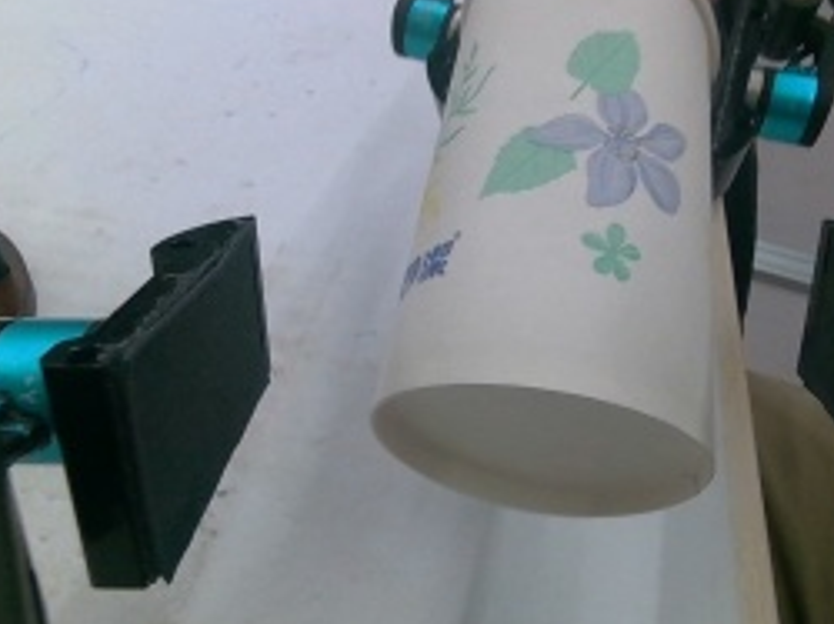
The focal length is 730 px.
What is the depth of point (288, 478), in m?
0.205
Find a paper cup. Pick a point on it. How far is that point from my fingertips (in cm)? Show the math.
Where the fingertips would meet: pixel (532, 301), depth ≈ 11.4 cm
Paper cup: pixel (545, 388), depth ≈ 9.4 cm
Ahead = object depth - fingertip depth = 9.4 - 11.4 = -2.0 cm
Right of the fingertips ≈ 0.0 cm
Down from the fingertips ≈ 1.0 cm
Straight-line distance = sqrt(ahead^2 + right^2 + down^2) = sqrt((-2.0)^2 + 0.0^2 + 1.0^2) = 2.2 cm
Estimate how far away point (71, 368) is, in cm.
6.7
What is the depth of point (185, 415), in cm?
7.9
